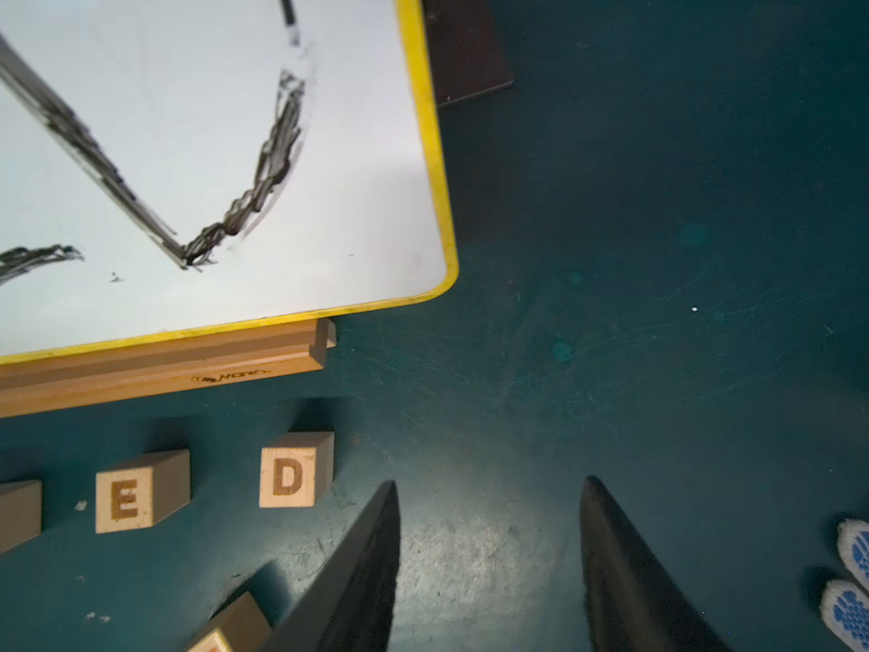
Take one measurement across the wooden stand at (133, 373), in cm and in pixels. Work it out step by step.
Actual size ~ 2.4 cm
Edges: (130, 346), (137, 396)
Size in pixels = sqrt((137 - 130)**2 + (396 - 346)**2) = 50 px
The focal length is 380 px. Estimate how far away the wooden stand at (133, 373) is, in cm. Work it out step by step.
Depth = focal length * actual size / size in pixels = 380 * 2.4 / 50 = 18.2 cm
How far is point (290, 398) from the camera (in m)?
0.248
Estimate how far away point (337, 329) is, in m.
0.252
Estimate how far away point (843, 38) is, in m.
0.286
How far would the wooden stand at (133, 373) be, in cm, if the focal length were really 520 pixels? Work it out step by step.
Depth = focal length * actual size / size in pixels = 520 * 2.4 / 50 = 25.0 cm
